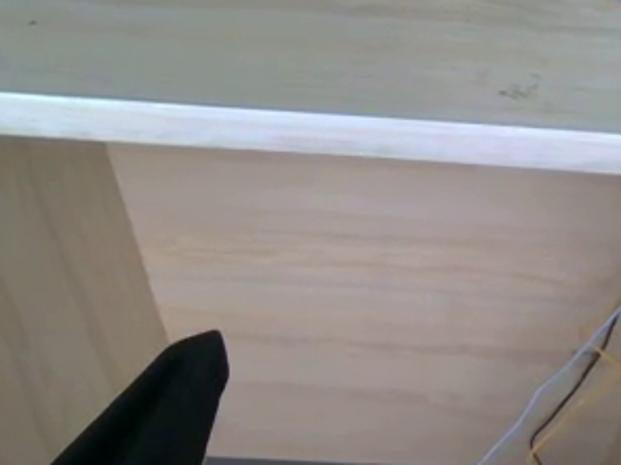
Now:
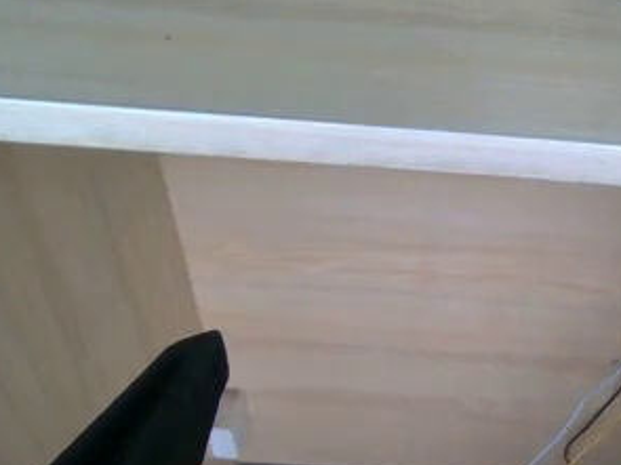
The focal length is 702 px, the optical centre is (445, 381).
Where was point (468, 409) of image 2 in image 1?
[431, 401]
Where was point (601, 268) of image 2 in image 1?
[553, 258]
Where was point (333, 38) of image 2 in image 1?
[193, 22]
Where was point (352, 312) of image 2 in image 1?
[309, 305]
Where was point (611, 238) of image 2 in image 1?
[562, 228]
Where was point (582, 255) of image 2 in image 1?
[534, 246]
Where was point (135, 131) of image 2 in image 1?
out of view
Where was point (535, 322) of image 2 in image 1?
[492, 314]
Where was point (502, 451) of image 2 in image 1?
[467, 443]
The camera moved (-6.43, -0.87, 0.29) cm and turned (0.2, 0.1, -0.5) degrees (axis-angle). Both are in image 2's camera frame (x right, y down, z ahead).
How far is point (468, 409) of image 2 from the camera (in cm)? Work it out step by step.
Same point in image 1: (431, 401)
Lens distortion: small
Without the rotation = (431, 401) rotated by (-0.2, -0.1, 0.5) degrees = (430, 403)
Parallax in x = 430 - 468 = -38 px
Pixels from centre = 430 - 445 = -15 px
Depth = (focal length * move right - pixels from centre * move ahead) / parallax = (702 * (-6.43) - (-15) * 0.29) / (-38) = (-4513.86 - (-4.35)) / (-38) = -4509.51 / (-38) = 118.7 cm
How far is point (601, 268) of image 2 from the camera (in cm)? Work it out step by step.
Same point in image 1: (553, 258)
Lens distortion: small
Without the rotation = (553, 258) rotated by (-0.2, -0.1, 0.5) degrees = (553, 261)
Parallax in x = 553 - 601 = -48 px
Pixels from centre = 553 - 445 = 108 px
Depth = (focal length * move right - pixels from centre * move ahead) / parallax = (702 * (-6.43) - 108 * 0.29) / (-48) = (-4513.86 - 31.32) / (-48) = -4545.18 / (-48) = 94.7 cm
